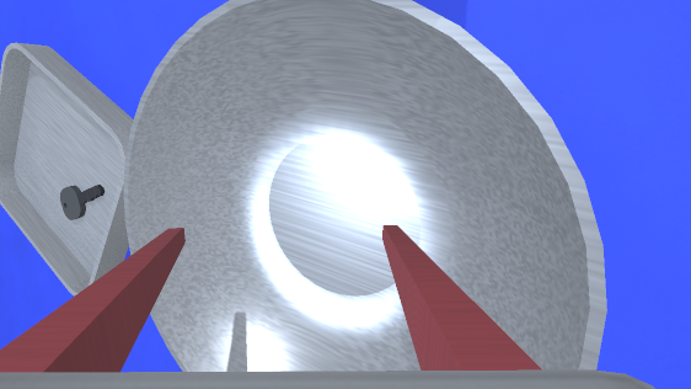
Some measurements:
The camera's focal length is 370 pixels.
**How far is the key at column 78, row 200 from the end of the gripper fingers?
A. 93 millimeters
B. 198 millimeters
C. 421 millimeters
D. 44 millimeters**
B.

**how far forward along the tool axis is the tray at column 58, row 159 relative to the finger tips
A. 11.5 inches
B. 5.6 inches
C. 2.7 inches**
B.

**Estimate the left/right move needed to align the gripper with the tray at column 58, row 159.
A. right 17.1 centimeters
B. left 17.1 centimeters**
B.

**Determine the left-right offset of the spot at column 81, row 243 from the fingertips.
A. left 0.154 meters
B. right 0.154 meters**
A.

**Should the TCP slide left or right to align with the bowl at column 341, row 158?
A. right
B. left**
A.

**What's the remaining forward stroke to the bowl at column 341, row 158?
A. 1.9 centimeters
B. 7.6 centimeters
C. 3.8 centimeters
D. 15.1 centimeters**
C.

